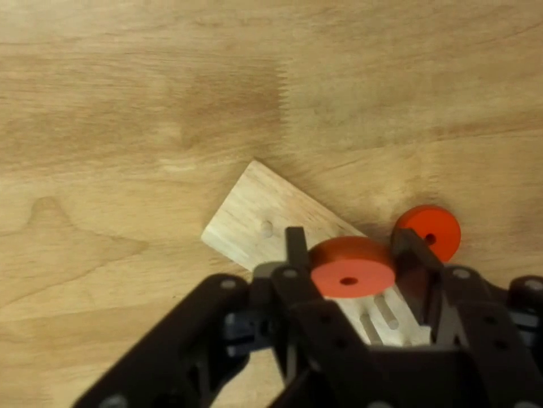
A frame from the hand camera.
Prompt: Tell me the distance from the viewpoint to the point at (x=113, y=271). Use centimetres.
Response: 24.1 centimetres

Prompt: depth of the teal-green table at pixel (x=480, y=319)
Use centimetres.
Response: not in the image

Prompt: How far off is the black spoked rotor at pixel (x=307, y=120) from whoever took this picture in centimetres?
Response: not in the image

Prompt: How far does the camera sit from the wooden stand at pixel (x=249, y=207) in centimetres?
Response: 23.5 centimetres

